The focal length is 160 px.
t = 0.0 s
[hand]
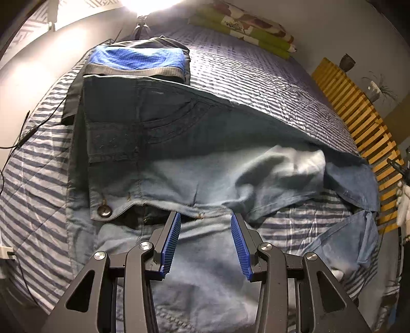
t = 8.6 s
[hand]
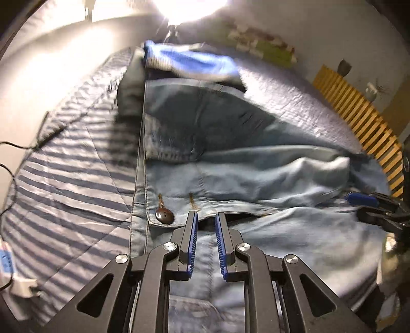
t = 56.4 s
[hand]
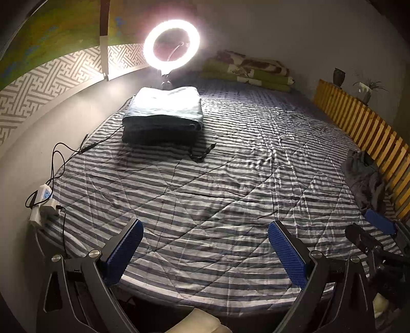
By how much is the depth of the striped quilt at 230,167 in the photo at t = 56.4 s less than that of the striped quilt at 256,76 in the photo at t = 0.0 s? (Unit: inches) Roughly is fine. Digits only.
3

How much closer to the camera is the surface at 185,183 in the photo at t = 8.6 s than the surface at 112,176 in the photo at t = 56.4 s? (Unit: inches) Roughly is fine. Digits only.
7

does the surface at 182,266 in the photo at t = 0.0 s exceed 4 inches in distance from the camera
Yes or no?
yes

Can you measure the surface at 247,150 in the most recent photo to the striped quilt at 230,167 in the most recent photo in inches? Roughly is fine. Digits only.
4

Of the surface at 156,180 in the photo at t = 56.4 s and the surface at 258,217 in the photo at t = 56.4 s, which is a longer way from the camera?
surface at 156,180 in the photo at t = 56.4 s

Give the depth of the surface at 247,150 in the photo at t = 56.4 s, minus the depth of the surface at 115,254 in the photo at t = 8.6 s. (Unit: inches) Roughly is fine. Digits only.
13

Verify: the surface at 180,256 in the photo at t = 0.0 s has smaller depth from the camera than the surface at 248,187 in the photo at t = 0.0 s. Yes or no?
yes

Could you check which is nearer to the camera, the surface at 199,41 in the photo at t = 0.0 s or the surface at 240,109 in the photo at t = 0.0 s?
surface at 240,109 in the photo at t = 0.0 s

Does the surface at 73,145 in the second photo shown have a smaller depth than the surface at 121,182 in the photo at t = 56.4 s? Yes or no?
yes

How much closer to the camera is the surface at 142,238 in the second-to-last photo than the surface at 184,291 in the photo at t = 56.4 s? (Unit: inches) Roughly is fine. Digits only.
2

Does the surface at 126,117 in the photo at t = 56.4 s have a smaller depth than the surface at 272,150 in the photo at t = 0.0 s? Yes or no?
no

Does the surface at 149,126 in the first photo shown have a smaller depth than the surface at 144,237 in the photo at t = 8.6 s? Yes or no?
no

